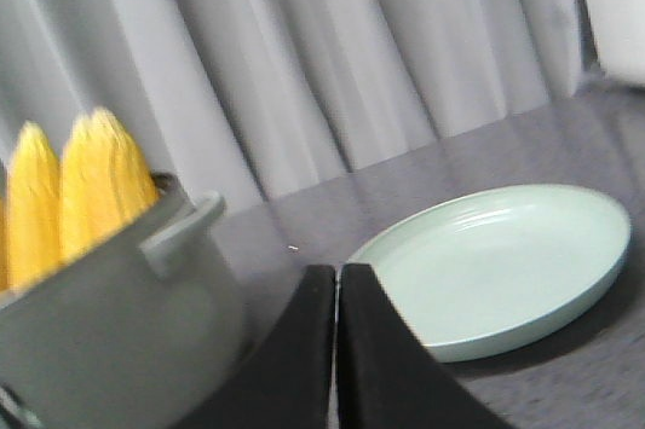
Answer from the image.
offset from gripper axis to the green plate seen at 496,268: 4.4in to the right / 5.7in down
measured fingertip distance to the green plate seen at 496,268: 12.3in
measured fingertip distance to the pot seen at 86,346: 10.1in
